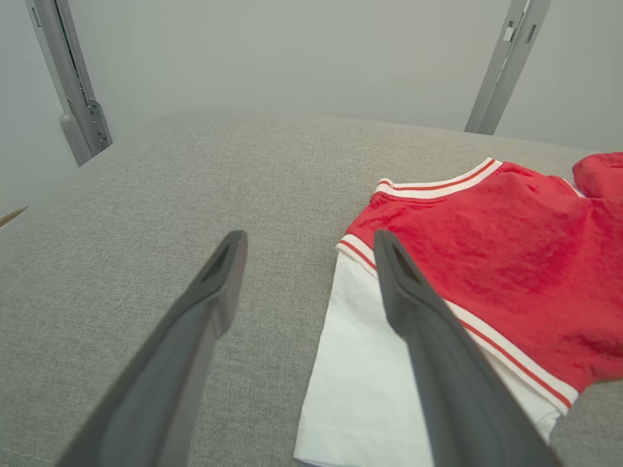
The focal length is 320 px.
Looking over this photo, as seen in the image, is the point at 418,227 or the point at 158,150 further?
the point at 158,150

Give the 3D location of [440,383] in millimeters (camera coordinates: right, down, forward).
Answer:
(26, 30, 64)

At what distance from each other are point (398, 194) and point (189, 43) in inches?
27.14

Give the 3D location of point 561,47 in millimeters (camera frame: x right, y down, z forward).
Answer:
(526, -393, 648)

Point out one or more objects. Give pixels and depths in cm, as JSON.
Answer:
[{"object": "white sleeve", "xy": [366, 362], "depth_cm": 19.3}]

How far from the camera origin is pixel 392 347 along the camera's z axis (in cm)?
19.9

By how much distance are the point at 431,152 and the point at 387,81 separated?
0.419 m

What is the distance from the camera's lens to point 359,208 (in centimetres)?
29.0

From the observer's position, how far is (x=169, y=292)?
0.214 meters

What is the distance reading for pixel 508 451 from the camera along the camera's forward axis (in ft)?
0.169

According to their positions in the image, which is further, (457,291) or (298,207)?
(298,207)

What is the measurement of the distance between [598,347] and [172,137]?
0.448 m

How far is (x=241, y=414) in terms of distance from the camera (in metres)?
0.175

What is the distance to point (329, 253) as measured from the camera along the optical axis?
0.249 m

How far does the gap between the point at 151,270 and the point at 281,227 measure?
10.4cm

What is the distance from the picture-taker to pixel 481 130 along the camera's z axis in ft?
2.561

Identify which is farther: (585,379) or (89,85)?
(89,85)

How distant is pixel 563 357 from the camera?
0.625 ft
